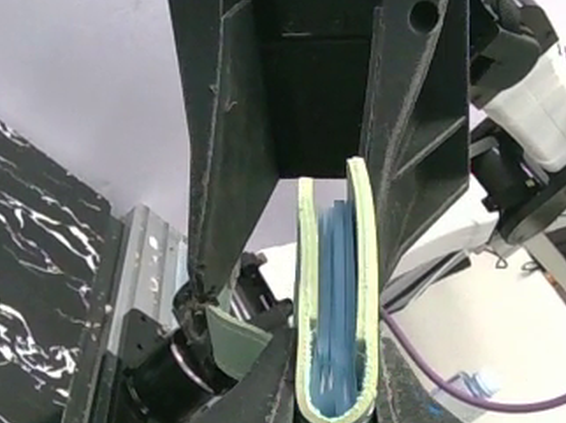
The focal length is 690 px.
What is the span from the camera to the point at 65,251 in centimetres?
63.6

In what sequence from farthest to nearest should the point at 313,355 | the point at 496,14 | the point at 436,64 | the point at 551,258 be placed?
the point at 551,258 → the point at 496,14 → the point at 436,64 → the point at 313,355

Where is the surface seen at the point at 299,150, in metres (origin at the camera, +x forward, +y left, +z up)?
(0.249, -0.006, 0.022)

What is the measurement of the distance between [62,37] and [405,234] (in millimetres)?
580

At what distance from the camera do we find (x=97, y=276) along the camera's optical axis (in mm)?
647

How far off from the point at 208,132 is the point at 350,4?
0.207 ft

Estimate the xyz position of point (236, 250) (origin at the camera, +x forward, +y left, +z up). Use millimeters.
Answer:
(210, 14, -12)

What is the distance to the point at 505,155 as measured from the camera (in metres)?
0.549

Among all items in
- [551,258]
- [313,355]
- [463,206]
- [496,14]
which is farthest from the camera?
[551,258]

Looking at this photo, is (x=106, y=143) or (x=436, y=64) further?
(x=106, y=143)

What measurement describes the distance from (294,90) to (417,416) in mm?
164

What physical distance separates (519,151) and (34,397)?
40.7 centimetres

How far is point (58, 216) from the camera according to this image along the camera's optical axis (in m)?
0.666

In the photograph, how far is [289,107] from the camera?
24.2 cm

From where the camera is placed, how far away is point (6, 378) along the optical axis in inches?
18.71

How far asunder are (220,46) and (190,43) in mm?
10

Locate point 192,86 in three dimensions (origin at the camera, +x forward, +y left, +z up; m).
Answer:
(0.208, 0.026, 0.036)

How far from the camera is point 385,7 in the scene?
191mm

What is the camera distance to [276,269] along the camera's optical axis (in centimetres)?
51.4

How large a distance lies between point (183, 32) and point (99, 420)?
1.223 feet

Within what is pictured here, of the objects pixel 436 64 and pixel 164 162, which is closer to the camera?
pixel 436 64

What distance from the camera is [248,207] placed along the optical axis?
8.75 inches
